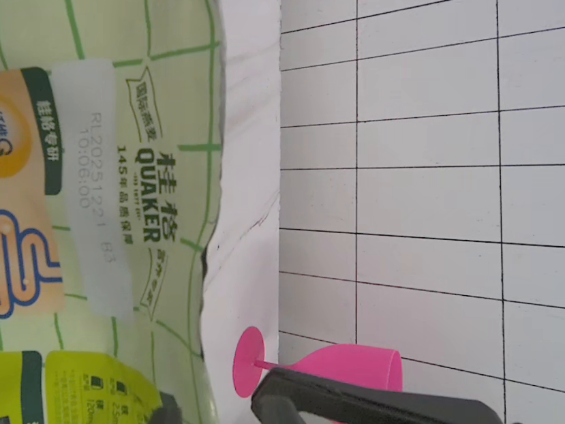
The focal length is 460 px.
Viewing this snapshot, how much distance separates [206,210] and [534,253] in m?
0.557

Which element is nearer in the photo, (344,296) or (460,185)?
(460,185)

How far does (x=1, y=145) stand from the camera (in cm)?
11.4

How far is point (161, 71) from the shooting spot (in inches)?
3.54

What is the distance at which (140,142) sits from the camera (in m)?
0.095

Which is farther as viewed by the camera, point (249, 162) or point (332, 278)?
point (332, 278)

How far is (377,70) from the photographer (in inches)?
24.34

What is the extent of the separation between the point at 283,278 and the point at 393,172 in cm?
20.8

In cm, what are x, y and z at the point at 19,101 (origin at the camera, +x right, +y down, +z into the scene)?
(-6.7, -2.6, 10.6)

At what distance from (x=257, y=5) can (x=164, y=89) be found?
0.526 metres

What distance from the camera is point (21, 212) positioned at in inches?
4.72

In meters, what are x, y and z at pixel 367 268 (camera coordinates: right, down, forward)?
(0.104, 0.066, 0.640)

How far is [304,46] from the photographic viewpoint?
65.3 centimetres

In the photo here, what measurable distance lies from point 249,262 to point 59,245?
1.529 feet

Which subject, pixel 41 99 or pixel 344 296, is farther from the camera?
pixel 344 296

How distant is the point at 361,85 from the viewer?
24.69 inches

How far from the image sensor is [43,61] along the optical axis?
10.0 cm

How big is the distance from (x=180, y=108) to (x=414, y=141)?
0.553 meters

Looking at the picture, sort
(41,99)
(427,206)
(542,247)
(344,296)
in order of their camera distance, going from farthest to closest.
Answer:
(344,296) → (427,206) → (542,247) → (41,99)

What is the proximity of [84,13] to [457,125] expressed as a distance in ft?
1.816

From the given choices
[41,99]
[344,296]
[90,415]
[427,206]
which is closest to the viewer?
[41,99]

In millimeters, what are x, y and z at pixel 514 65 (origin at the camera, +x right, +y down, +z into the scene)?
(254, -158, 560)

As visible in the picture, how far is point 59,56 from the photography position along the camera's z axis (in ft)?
0.323
